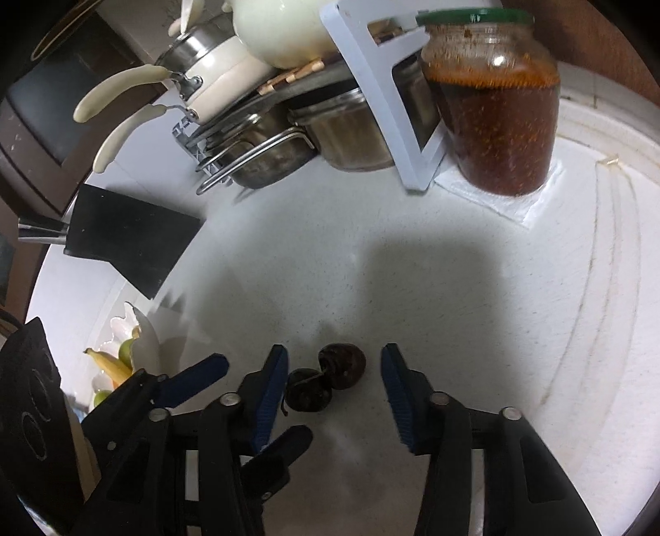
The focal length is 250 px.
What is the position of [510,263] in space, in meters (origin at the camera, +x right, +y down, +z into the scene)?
(0.115, -0.013, 0.137)

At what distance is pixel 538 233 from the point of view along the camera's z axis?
13.5cm

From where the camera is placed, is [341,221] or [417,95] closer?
[417,95]

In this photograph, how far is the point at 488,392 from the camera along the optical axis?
109mm

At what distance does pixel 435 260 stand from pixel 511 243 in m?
0.058

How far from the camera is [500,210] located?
155 millimetres

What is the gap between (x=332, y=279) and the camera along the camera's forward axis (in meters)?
0.200

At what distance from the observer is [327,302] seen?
0.191m

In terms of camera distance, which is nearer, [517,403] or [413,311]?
[517,403]

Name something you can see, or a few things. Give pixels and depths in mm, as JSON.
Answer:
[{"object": "white fruit bowl", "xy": [123, 363], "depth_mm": 217}, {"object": "black knife block", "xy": [123, 239], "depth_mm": 295}]

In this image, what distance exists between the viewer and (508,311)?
0.125m

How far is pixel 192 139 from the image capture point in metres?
0.315

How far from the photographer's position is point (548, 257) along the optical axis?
0.124 metres

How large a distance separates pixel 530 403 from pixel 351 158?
0.262 m

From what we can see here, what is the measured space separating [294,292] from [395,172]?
0.153 m

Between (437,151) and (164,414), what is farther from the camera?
(437,151)

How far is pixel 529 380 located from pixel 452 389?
45 millimetres

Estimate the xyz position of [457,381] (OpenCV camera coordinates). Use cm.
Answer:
(6.8, 5.4, 12.1)
